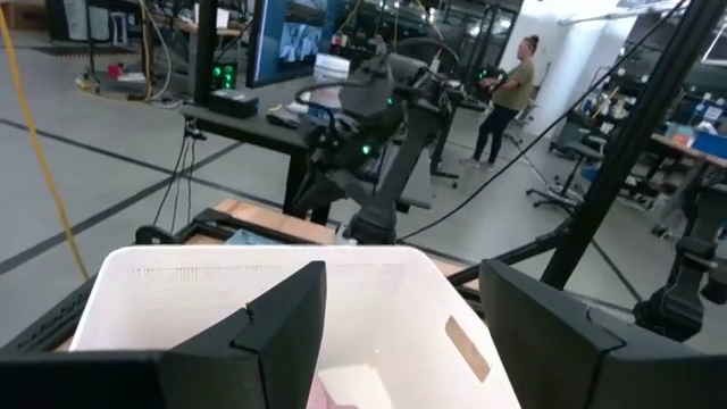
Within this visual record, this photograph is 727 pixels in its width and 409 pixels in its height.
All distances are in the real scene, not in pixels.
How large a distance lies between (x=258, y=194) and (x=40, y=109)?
238.9 cm

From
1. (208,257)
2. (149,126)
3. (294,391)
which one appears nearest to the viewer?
(294,391)

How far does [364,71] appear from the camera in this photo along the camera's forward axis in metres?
0.48

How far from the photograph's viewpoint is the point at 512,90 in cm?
451.4

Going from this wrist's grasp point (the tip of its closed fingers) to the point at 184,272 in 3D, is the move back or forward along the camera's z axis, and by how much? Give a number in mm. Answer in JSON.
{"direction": "forward", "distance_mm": 299}

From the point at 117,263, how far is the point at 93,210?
95.48 inches

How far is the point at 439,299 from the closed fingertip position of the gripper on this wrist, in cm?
38.6

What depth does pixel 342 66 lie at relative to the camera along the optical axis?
4.022 ft

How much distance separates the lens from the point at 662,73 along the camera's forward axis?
0.55 metres

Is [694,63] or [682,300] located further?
[682,300]

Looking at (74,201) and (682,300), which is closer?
(682,300)

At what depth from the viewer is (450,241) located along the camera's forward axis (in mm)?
3052

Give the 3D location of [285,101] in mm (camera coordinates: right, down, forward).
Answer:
(-291, -382, 1322)

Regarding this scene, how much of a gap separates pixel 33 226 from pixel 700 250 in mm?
2827

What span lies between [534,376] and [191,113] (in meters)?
1.21

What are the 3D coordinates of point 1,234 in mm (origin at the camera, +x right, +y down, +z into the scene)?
(-1912, 140, 1909)

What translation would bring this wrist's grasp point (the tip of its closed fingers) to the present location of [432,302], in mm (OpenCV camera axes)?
(76, 106, 373)

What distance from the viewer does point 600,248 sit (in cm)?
379.2

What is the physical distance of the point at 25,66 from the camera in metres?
4.34

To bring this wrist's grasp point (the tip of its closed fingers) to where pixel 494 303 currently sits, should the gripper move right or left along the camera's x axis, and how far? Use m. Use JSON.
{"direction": "right", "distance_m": 0.023}

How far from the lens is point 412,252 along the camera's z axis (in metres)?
0.52

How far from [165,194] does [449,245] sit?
2.18m

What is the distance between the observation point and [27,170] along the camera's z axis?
2493 mm

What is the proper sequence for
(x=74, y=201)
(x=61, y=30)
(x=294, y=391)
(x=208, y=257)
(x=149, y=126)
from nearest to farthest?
(x=294, y=391) < (x=208, y=257) < (x=74, y=201) < (x=149, y=126) < (x=61, y=30)

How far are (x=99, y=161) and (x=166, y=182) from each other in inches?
22.85

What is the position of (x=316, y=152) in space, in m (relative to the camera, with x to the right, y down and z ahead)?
(-0.075, -0.082, 0.548)

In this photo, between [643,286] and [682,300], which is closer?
[682,300]
